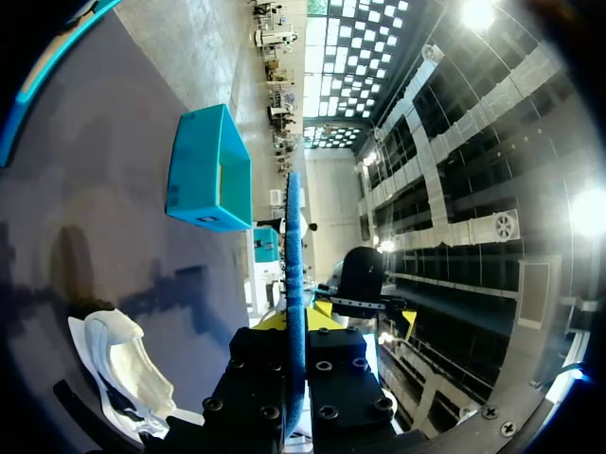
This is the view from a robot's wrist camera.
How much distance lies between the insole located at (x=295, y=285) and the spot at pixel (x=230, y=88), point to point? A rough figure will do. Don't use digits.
four hundred twenty-six centimetres
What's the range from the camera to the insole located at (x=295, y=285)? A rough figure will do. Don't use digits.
eight centimetres
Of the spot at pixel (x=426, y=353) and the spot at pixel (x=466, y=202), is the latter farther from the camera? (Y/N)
N
